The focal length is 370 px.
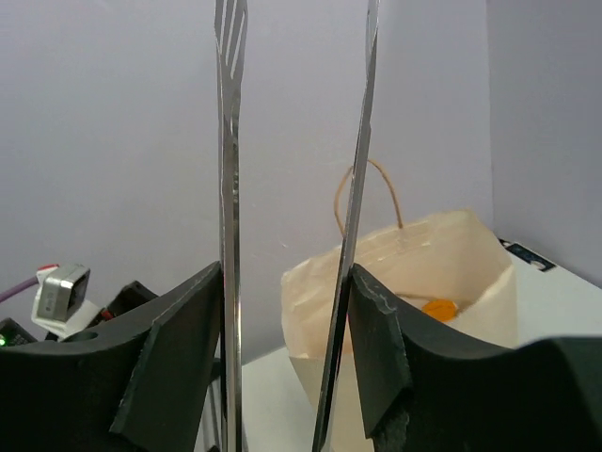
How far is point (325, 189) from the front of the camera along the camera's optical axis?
27.68 inches

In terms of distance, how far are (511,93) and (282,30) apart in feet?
1.444

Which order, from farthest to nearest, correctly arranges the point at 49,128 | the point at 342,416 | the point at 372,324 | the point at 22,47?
the point at 49,128
the point at 22,47
the point at 342,416
the point at 372,324

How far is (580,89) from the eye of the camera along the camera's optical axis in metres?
0.564

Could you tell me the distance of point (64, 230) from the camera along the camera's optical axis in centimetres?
60.3

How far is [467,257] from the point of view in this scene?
48.7cm

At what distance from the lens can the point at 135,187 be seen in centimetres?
60.9

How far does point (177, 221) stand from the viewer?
65.2cm

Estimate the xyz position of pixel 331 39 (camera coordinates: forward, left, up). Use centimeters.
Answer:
(59.4, -4.9, 31.2)

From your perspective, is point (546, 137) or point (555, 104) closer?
point (555, 104)

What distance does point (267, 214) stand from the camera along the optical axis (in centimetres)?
68.9

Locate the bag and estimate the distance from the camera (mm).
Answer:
(413, 273), 519 mm

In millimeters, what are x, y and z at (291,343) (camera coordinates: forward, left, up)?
(386, 11, -117)

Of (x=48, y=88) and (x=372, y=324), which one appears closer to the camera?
(x=372, y=324)

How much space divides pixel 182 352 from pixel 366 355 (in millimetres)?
51

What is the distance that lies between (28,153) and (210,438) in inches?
21.72

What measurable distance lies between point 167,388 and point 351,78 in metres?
0.633

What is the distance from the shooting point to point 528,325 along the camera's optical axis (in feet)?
2.144
